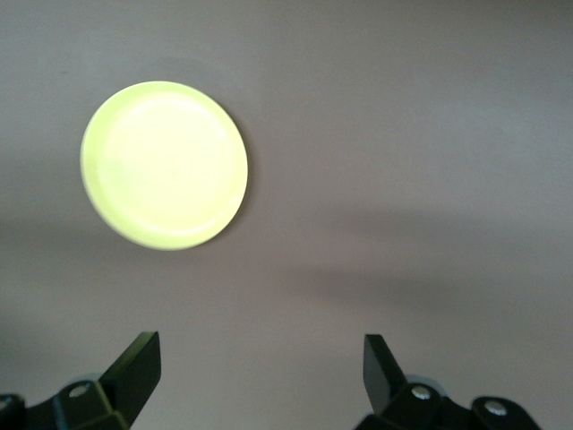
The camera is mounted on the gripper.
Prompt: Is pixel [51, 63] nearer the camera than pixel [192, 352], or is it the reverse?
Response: pixel [51, 63]

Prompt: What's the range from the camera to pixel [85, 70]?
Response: 37.6 cm

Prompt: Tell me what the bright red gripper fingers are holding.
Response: The fingers are black, and hold nothing.

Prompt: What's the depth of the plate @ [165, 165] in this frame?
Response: 39.2 cm

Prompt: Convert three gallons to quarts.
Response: Three gallons is equal to 12 quarts.

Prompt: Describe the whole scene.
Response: A bright, pale yellow-green round dish, like a plate, rests on a plain grey surface. Two black gripper fingers reach in from the bottom corners, and soft shadows fall across the surface.

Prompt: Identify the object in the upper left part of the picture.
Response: It is a round, pale yellow-green dish that looks like a plate.

